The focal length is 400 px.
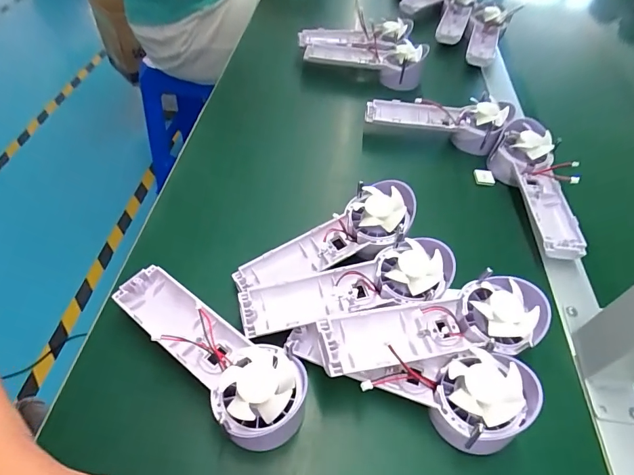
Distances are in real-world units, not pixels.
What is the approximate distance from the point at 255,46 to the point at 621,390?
0.764m

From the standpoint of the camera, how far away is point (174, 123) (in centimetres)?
152.6

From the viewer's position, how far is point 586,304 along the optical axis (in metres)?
0.365

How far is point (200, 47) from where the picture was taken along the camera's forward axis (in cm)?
93.0

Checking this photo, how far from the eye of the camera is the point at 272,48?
28.47 inches

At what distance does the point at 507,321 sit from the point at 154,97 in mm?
1117

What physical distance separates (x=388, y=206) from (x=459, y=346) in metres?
0.135

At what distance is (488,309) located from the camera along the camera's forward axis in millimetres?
299

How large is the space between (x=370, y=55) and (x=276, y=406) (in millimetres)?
519

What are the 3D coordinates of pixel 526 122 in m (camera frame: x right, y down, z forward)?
(0.241, -0.133, 0.456)

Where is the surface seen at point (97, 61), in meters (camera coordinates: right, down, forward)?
(-0.981, -0.790, 1.772)

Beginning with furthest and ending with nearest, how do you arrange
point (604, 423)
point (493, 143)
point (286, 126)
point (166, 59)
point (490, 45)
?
point (166, 59) → point (286, 126) → point (490, 45) → point (493, 143) → point (604, 423)

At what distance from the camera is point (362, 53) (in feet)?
1.919

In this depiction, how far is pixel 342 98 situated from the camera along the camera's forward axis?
62.6cm

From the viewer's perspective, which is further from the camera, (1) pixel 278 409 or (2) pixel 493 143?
(2) pixel 493 143

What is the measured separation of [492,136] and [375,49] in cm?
22.5

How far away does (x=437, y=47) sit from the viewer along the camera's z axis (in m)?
0.683

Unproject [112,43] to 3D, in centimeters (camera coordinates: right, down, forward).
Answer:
(-66.8, -63.3, 129.1)

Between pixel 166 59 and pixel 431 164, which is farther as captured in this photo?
pixel 166 59

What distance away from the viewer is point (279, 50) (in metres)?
0.704

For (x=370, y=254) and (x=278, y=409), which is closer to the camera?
(x=278, y=409)

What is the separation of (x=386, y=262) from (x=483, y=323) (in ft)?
0.296

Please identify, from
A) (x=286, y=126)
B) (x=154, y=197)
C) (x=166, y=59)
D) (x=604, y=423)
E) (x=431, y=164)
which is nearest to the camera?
(x=604, y=423)
